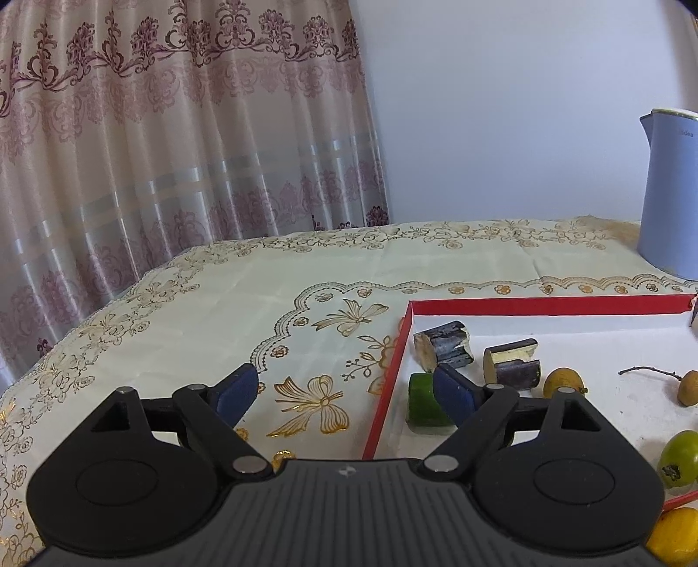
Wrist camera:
1. Is the distance from the camera to the patterned tablecloth at (x=244, y=305) greater than the distance to pixel (x=100, y=212)?
no
2. Which object, pixel (x=319, y=181) or pixel (x=94, y=406), has more distance to the camera?
pixel (x=319, y=181)
3. Which sits in front relative to the camera, pixel (x=260, y=320) or pixel (x=297, y=197)?
pixel (x=260, y=320)
4. Give an estimate of the distance between pixel (x=260, y=320) and the patterned tablecloth at (x=244, y=305).
0.052 m
5. Camera distance of pixel (x=523, y=329)?
0.251 m
6. Could you estimate how far pixel (x=550, y=332) is from the camera?
0.243 m
